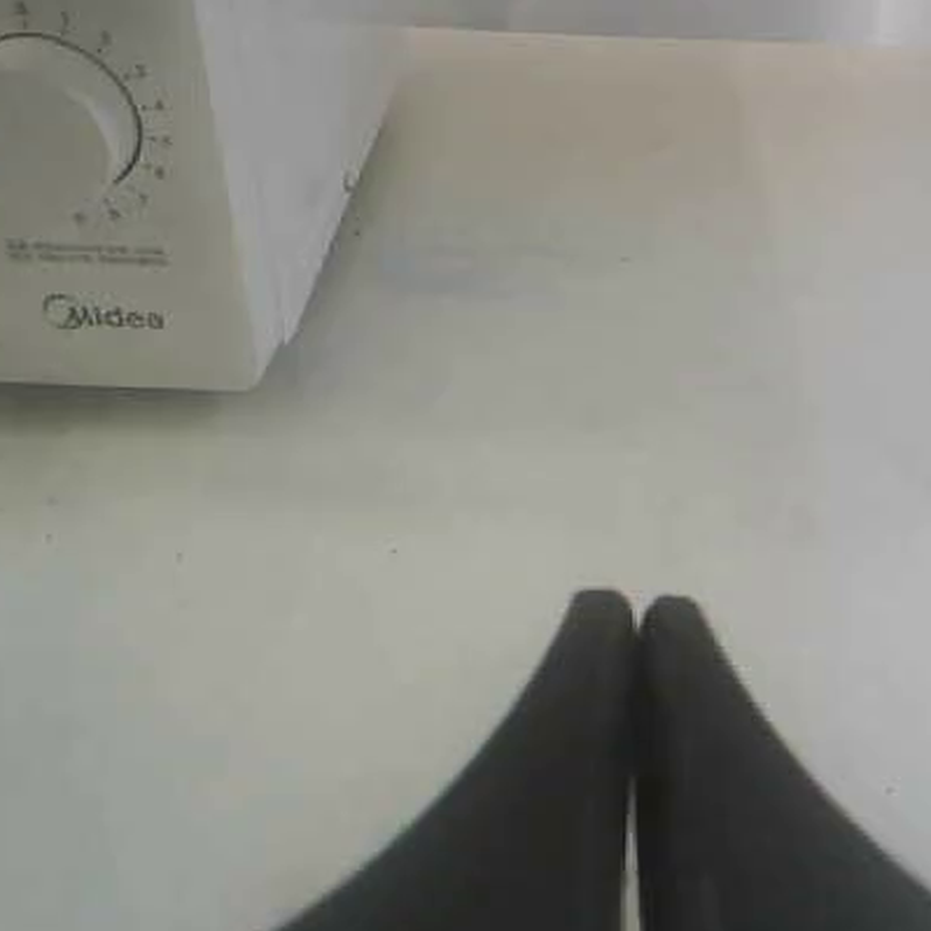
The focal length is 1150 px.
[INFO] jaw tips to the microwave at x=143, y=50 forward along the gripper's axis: 21.6 cm
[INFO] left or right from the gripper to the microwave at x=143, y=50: left
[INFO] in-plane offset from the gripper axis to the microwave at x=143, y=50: left 12.7 cm, then up 4.5 cm
